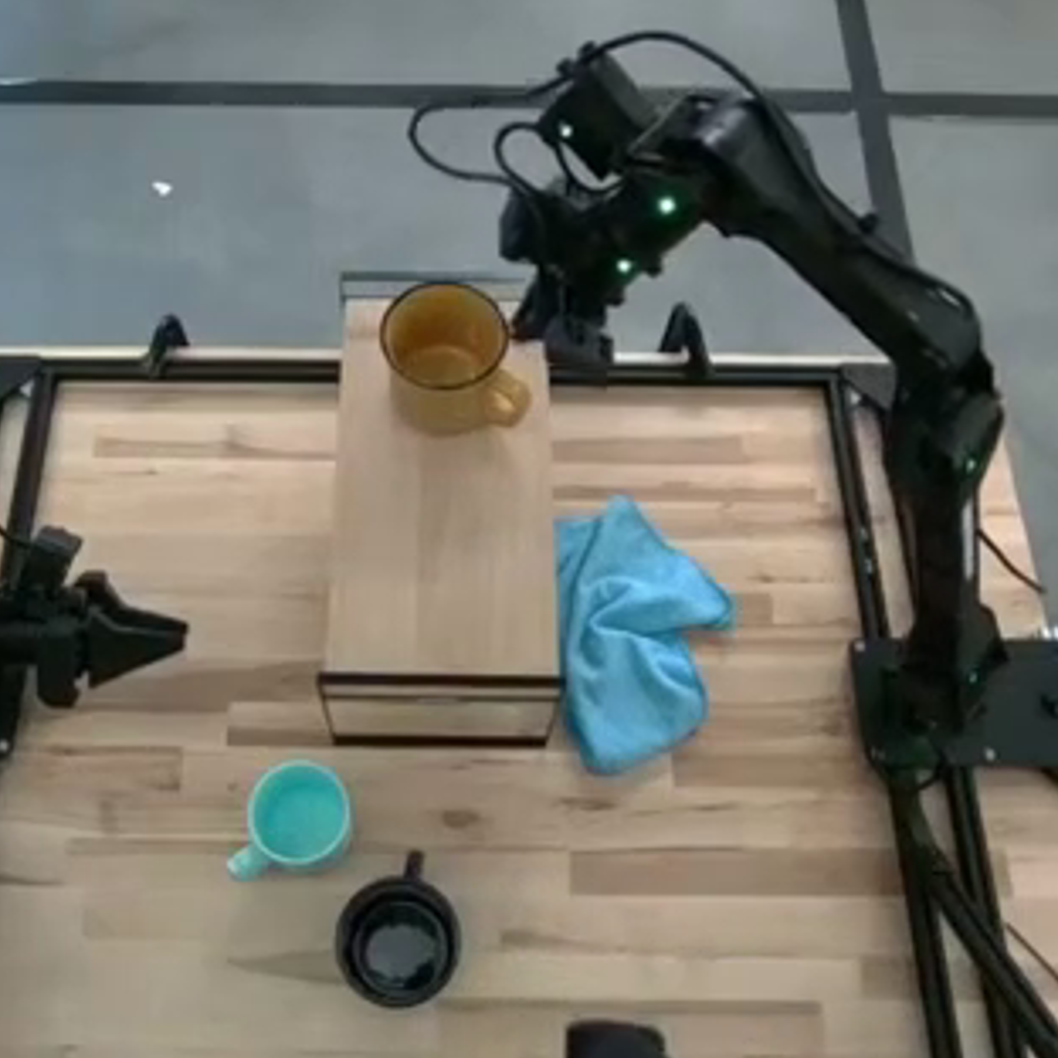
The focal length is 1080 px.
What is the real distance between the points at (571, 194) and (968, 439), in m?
0.34
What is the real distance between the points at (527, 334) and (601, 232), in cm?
12.2
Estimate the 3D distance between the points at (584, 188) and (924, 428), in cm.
32.5
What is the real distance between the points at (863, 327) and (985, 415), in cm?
11.7
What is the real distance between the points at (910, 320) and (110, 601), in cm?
63.5
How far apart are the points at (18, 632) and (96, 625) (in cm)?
6.5
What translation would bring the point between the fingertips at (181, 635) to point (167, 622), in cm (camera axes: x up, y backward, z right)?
1.0, -1.4, -1.4
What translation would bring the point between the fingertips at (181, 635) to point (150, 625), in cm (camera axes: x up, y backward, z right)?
0.7, -1.5, -2.9
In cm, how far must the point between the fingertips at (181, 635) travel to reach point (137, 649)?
4.6
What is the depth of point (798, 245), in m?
0.69
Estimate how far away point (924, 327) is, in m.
0.68
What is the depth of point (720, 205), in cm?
69.1
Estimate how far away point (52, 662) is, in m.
0.78
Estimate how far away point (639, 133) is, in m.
0.72
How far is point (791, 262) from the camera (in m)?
0.70
